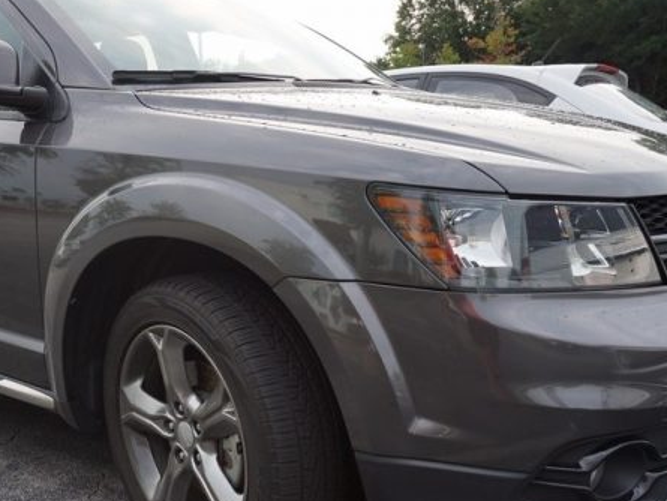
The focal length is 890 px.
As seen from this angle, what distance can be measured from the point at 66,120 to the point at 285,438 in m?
1.15

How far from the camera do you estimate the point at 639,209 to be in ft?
6.59

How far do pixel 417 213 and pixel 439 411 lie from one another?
0.42m

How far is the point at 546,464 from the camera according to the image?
185 cm

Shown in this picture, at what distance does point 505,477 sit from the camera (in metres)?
1.85

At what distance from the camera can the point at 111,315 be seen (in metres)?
2.54

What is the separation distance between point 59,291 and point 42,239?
7.0 inches

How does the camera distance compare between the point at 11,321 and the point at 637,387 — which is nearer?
the point at 637,387

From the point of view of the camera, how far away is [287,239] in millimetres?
1987

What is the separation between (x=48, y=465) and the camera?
307 cm

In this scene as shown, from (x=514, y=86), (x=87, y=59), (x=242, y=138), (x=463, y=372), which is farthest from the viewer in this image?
(x=514, y=86)

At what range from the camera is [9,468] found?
3.04 meters

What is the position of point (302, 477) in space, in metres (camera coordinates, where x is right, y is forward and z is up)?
(-0.07, 2.01, -0.52)

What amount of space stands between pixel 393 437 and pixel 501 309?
1.19 ft

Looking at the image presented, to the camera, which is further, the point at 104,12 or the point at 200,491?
the point at 104,12

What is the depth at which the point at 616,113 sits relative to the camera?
24.7 feet

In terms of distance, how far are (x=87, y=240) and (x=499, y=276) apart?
1120 mm

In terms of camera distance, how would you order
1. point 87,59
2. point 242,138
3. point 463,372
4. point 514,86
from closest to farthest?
point 463,372
point 242,138
point 87,59
point 514,86

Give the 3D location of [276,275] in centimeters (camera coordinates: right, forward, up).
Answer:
(-13, 200, -6)

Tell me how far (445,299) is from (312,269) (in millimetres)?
308

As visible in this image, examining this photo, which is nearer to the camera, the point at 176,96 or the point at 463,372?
the point at 463,372

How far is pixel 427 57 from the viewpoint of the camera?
171ft

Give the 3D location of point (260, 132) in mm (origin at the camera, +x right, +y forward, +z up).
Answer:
(-178, 2146, 282)
